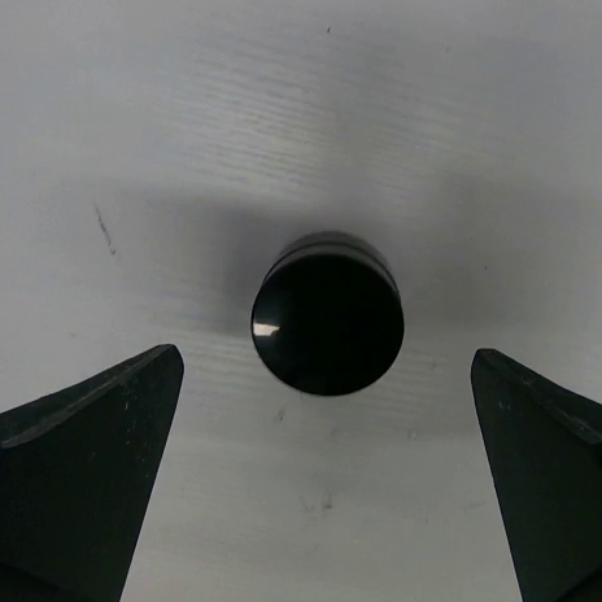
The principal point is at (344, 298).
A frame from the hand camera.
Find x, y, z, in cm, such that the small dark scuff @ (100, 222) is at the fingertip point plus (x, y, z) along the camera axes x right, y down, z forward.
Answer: (-7.8, -4.3, 2.3)
